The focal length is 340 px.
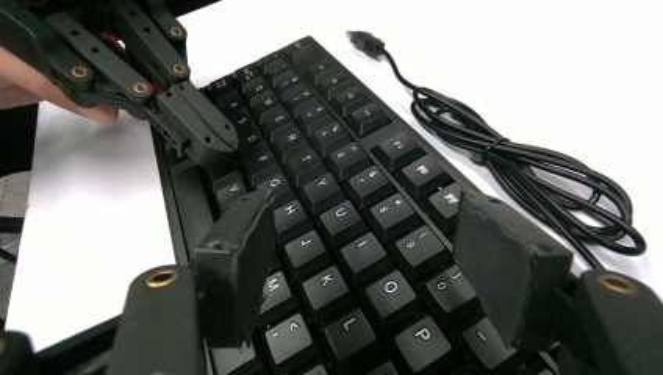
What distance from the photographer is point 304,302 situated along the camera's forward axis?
0.128m

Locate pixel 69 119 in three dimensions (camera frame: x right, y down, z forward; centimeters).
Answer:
(-21.5, -5.6, 27.7)

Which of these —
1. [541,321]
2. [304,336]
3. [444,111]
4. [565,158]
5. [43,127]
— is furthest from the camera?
[43,127]

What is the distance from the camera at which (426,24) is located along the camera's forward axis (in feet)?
0.861

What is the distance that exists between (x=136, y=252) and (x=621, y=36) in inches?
12.32

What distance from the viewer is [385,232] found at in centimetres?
13.4

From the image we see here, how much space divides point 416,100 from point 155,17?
0.142 m

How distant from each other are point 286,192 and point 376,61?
5.40 inches

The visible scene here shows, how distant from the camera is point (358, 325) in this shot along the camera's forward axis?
115 millimetres

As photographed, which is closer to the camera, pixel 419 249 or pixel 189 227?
pixel 419 249

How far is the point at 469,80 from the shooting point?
212 mm

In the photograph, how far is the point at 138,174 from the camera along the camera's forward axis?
218mm

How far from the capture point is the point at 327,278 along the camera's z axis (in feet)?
0.418

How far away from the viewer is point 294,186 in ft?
0.542

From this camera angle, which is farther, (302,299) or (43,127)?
(43,127)

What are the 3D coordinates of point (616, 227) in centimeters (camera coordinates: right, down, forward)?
(11.0, 1.5, 13.0)

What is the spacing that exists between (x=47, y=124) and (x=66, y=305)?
0.189m
